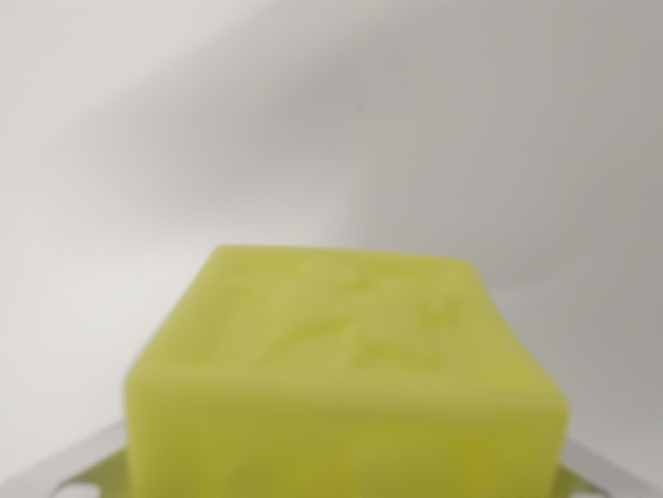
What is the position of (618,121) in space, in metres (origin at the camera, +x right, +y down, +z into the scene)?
(0.082, -0.038, 0.156)

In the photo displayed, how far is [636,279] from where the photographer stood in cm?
17.2

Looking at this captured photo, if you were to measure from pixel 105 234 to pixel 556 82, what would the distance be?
144 mm

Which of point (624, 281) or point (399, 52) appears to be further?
point (624, 281)

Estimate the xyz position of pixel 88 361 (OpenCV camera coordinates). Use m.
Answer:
(-0.086, 0.038, 0.181)

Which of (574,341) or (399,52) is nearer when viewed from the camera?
(399,52)

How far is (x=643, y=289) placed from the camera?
0.569 feet

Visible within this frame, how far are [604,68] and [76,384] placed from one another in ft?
0.646

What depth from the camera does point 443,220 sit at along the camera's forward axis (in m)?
0.165

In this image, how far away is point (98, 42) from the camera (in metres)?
0.148

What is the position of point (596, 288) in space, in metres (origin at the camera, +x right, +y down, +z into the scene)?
(0.084, 0.013, 0.173)

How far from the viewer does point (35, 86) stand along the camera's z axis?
15.2 cm

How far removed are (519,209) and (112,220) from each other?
127 millimetres

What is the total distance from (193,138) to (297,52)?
0.040 metres

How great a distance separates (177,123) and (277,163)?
31 mm

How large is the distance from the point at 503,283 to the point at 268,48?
103 millimetres

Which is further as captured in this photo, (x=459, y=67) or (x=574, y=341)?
(x=574, y=341)

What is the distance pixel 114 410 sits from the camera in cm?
18.7

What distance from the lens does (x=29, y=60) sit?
0.490 ft

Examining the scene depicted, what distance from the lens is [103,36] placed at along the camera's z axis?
14.7 centimetres

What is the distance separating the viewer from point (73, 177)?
160 mm
